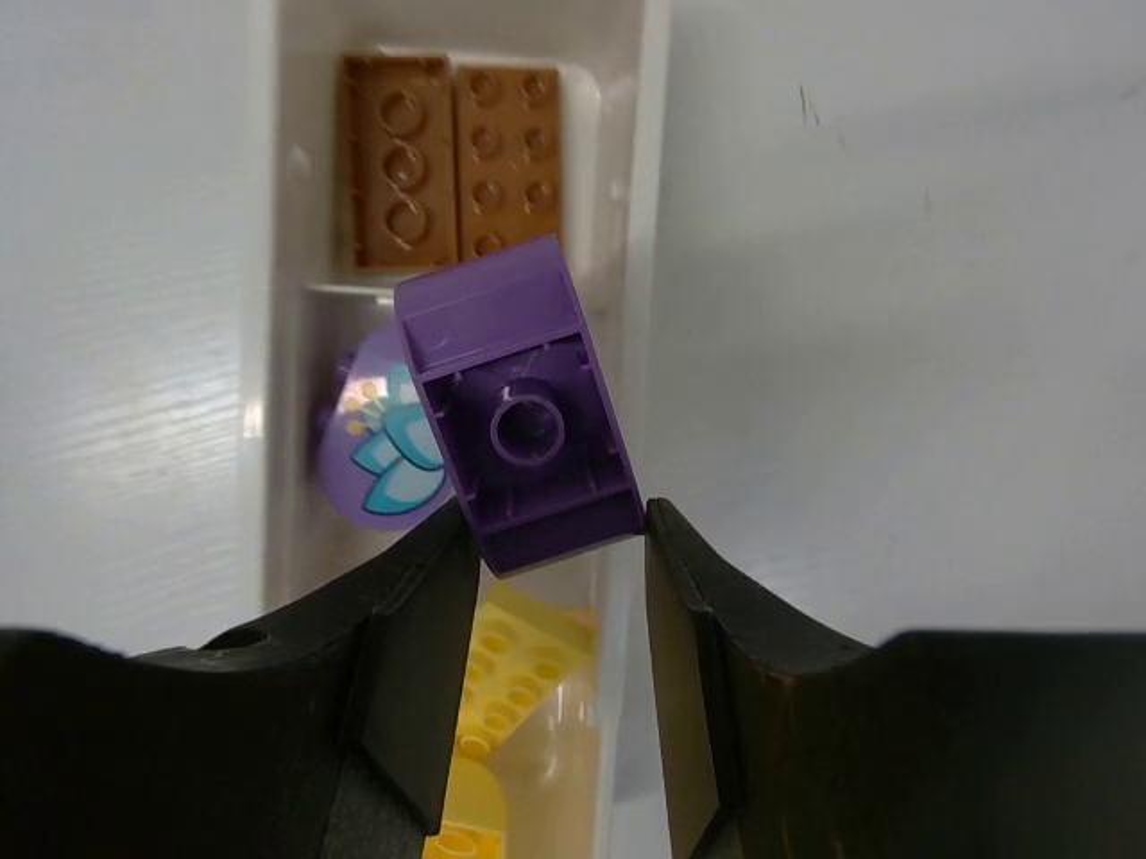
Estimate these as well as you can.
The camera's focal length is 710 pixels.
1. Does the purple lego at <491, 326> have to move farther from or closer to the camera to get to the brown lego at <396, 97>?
farther
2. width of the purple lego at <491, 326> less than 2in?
Yes
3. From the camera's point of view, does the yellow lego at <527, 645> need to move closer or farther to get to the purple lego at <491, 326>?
closer
